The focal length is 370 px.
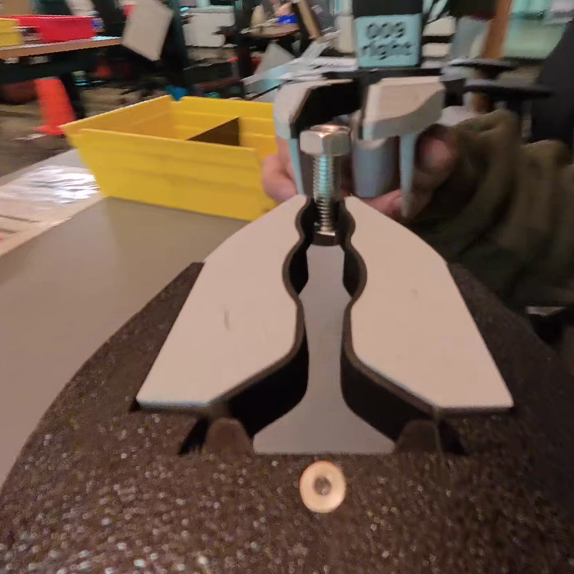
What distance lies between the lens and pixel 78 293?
0.39 m

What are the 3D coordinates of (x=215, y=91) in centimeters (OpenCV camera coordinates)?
(-17.3, -49.2, 88.4)

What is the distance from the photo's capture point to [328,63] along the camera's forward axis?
1485mm

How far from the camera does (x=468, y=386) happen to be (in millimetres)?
66

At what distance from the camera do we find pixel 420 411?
0.07 m

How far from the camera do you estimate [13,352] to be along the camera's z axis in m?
0.33

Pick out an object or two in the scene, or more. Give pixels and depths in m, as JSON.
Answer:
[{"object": "steel bolt", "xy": [324, 177], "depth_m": 0.122}, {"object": "ribbed yellow plastic bin", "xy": [175, 160], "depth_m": 0.447}, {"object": "smooth grey table", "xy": [2, 316], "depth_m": 0.368}]

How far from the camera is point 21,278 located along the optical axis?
1.348ft

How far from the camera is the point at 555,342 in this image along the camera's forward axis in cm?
29.9

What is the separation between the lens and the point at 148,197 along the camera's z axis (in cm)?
51.6

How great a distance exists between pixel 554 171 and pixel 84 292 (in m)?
0.43

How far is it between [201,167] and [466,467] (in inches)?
17.34

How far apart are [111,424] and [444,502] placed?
0.05m

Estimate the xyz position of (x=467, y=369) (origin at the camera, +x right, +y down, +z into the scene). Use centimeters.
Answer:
(3.4, 1.5, 6.8)

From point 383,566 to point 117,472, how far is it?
0.127 feet
